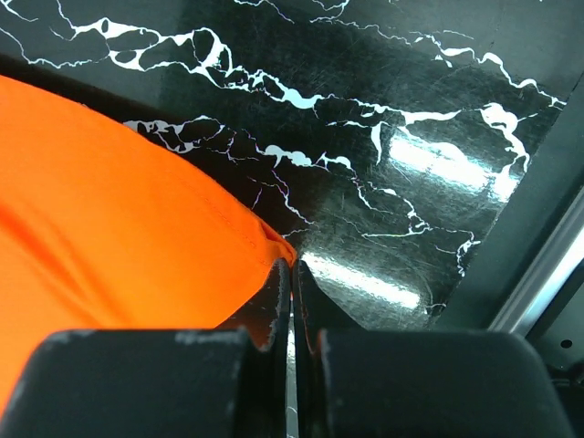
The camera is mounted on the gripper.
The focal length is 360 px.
What is the depth value of pixel x=547, y=300? Tell me briefly. Answer: Depth: 21.8 centimeters.
Camera distance of pixel x=434, y=151? Tell me briefly. Answer: 20.0 centimeters.
Which is at a greater distance from the camera, pixel x=66, y=34 or pixel x=551, y=43? Answer in a sentence. Answer: That would be pixel x=66, y=34.
